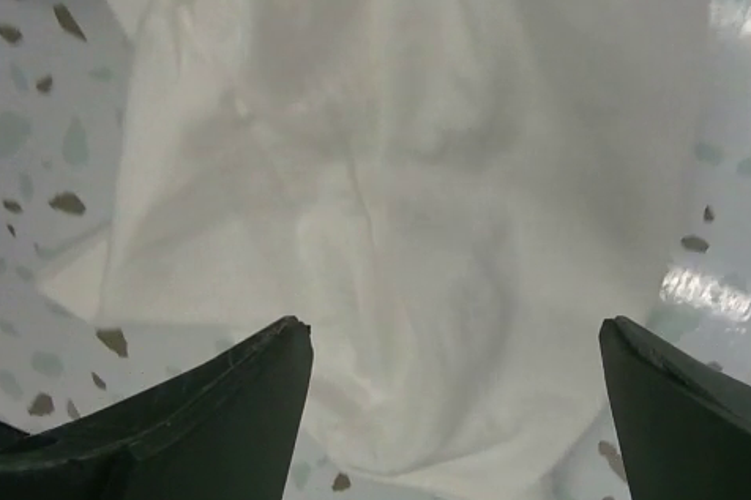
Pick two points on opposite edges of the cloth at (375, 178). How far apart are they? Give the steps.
Real size ≈ 22.7 cm
Edge pixels: (119, 166), (682, 193)
Size in pixels = sqrt((682 - 119)^2 + (193 - 166)^2) = 564 px
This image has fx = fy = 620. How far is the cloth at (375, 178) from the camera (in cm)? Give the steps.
Depth = focal length * real size / size in pixels = 620 * 22.7 / 564 = 25.0 cm
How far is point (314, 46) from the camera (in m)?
0.240
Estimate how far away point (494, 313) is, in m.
0.260
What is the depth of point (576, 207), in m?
0.240
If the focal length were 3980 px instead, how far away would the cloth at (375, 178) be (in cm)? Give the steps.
Depth = focal length * real size / size in pixels = 3980 * 22.7 / 564 = 160.2 cm
